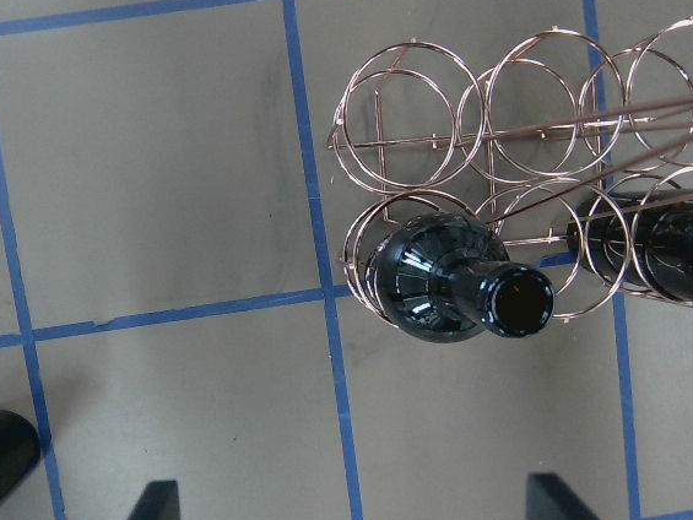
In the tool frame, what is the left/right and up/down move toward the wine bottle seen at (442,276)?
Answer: It's 2.0in to the right and 2.0in up.
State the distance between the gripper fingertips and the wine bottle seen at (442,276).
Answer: It measures 5.4in.
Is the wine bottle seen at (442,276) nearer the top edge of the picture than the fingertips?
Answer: Yes.
